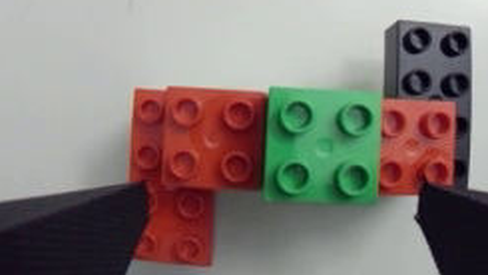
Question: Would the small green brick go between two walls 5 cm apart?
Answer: yes

